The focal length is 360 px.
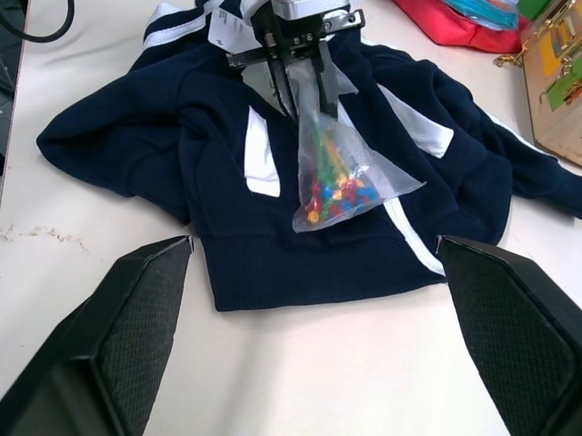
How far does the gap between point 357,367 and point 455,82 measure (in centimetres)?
28.1

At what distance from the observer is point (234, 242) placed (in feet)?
0.695

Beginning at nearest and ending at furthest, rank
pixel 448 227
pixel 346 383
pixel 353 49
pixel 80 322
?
pixel 80 322 → pixel 346 383 → pixel 448 227 → pixel 353 49

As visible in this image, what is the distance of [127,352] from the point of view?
0.206ft

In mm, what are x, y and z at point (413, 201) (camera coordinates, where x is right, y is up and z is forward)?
(97, 13, 275)

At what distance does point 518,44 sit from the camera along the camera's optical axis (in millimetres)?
572

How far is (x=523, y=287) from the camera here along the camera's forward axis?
67 millimetres

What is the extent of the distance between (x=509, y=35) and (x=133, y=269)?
683 millimetres

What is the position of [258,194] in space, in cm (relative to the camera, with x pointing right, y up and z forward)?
(-1.8, 1.5, 23.3)

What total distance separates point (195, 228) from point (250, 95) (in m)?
0.126

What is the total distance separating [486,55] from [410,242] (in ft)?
1.537

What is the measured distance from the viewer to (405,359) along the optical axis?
213 mm

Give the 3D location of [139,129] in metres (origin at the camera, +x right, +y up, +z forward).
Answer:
(-0.100, 0.061, 0.243)

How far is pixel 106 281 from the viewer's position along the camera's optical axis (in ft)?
0.228

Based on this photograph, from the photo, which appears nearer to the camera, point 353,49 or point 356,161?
point 356,161

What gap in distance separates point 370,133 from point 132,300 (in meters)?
0.283

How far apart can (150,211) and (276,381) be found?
0.429 feet

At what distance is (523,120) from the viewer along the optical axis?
458mm

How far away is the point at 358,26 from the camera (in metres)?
0.246

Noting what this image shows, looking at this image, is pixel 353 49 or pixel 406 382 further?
pixel 353 49

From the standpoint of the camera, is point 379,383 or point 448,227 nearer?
point 379,383

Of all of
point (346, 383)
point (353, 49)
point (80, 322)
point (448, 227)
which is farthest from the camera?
point (353, 49)

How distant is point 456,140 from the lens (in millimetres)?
303
